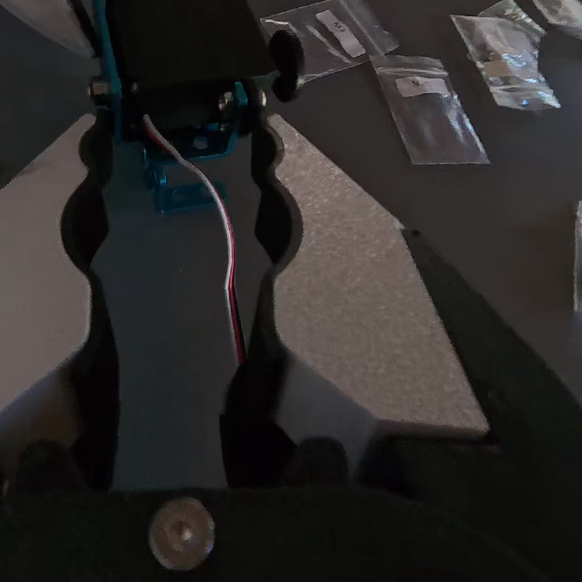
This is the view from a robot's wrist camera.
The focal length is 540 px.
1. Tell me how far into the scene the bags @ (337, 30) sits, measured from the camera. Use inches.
9.8 inches.
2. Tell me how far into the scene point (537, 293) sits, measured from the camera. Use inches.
9.4 inches.
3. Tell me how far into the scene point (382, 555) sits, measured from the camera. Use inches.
2.3 inches.
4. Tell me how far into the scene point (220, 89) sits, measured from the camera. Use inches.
5.1 inches.
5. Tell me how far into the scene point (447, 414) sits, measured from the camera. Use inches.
2.9 inches.
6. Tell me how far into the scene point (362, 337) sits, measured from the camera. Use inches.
3.2 inches.
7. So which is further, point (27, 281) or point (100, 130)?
Point (100, 130).
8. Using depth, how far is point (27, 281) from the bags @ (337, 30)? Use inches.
8.8 inches.
